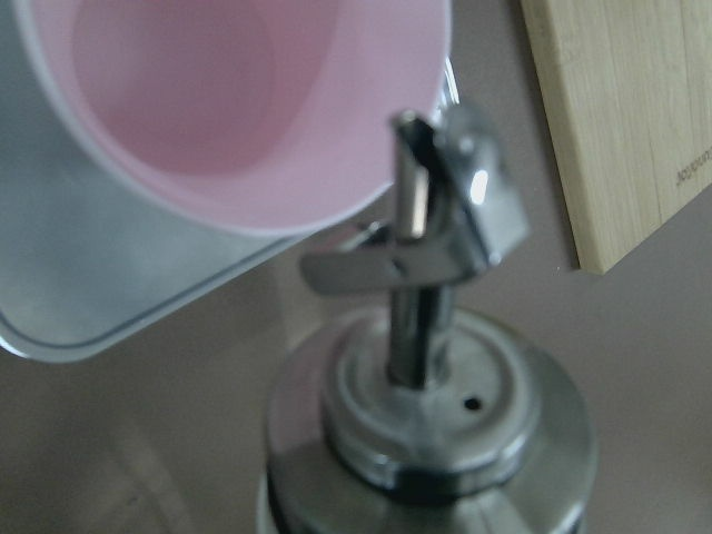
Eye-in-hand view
additional distance the surface at (534, 237) beyond the surface at (33, 134) - 168 millimetres.
the surface at (645, 128) camera depth - 315 millimetres.
depth of the surface at (115, 423) - 212 millimetres.
camera depth of the surface at (561, 145) - 296 millimetres.
the surface at (33, 134) to the surface at (115, 423) straight line - 123 millimetres.
